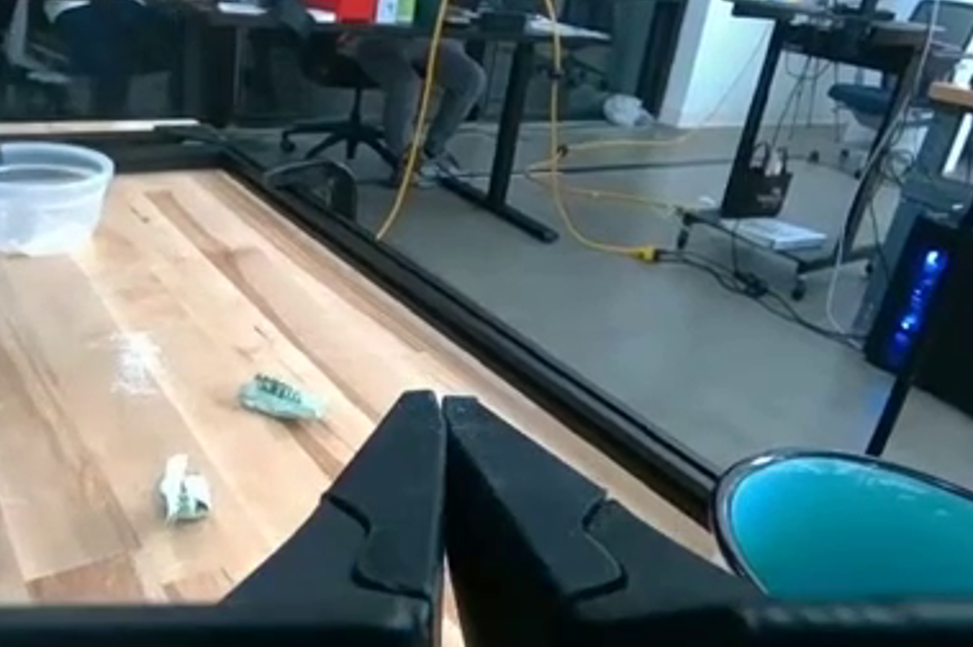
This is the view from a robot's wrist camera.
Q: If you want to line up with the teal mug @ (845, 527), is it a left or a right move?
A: right
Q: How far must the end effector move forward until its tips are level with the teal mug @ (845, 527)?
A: 111 millimetres
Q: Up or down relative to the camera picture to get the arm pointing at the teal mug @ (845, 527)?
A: down
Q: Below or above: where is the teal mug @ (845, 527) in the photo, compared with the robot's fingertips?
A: below
